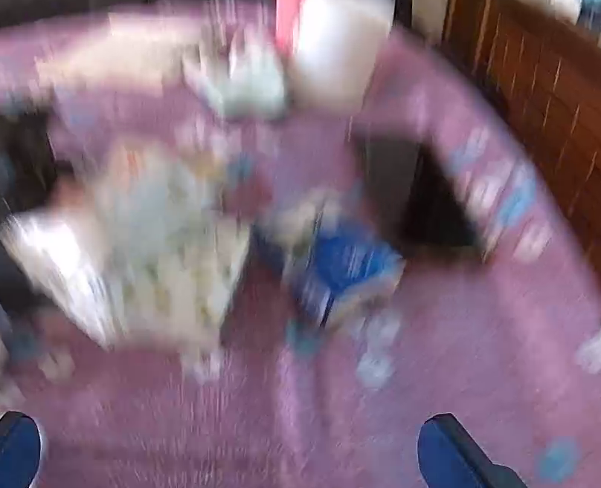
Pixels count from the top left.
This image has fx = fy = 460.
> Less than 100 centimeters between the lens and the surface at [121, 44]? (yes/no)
Yes.
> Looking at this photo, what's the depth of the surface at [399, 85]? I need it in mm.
Approximately 458 millimeters.
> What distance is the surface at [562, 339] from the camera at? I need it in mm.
Approximately 258 millimeters.
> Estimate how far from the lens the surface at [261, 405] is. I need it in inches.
Approximately 8.1 inches.
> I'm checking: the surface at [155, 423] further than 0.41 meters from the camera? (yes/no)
No.
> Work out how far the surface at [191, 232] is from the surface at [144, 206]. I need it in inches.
Approximately 1.2 inches.
